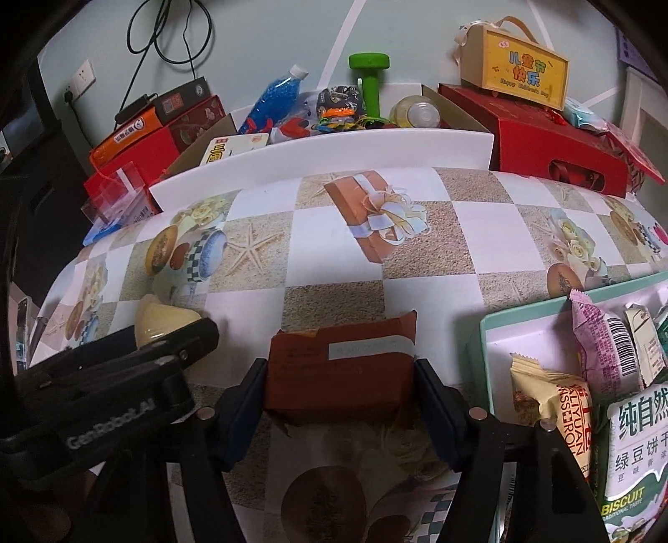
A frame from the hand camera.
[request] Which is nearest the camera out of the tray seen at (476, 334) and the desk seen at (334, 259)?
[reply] tray
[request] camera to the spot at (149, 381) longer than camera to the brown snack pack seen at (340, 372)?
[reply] no
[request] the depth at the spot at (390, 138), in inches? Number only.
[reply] 8.0
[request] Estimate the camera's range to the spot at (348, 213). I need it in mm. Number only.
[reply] 179
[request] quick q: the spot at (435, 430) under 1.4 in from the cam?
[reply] no
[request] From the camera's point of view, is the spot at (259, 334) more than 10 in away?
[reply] no
